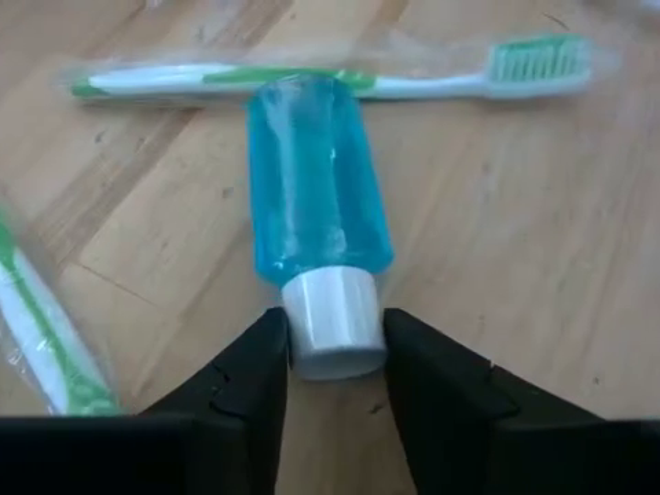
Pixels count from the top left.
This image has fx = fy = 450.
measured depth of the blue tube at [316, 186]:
11 centimeters
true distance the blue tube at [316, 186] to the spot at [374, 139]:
5 centimeters
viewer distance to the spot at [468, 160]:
14 centimeters
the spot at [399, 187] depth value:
14 centimeters
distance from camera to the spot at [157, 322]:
12 centimeters
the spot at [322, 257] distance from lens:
11 centimeters
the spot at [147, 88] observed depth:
16 centimeters
